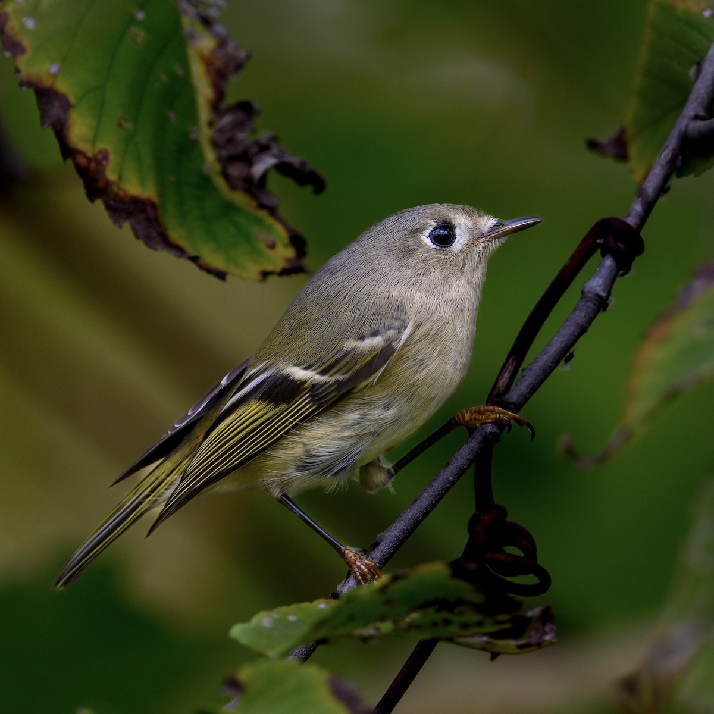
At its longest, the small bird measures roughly 9.5 centimeters.
